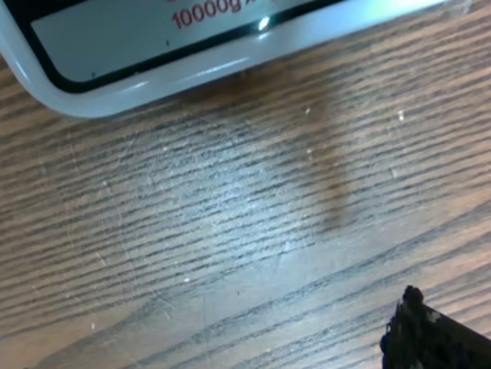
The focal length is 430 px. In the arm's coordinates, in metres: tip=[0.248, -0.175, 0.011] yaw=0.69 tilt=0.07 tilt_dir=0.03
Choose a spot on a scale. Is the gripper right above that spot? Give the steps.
Scale: pixel (124, 17)
Where the gripper would land: (189, 258)
Error right in the picture ≈ -0.012 m
Error up in the picture ≈ 0.064 m
Picture right, in the arm's axes = (cos(yaw), sin(yaw)) = (cos(0.69), sin(0.69)) = (0.771, 0.637)
Picture up, in the arm's axes = (-sin(yaw), cos(yaw)) = (-0.637, 0.771)
Move = error right * picture right + error up * picture up = -0.012 * (0.771, 0.637) + 0.064 * (-0.637, 0.771) = (-0.050, 0.042) m
Target = tip + move = (0.248, -0.175) + (-0.050, 0.042) = (0.198, -0.133) m
Length of the move = sqrt((-0.050)^2 + 0.042^2) = 0.065 m
Lined up (within 0.02 m)? 0.065 >= 0.02, so no
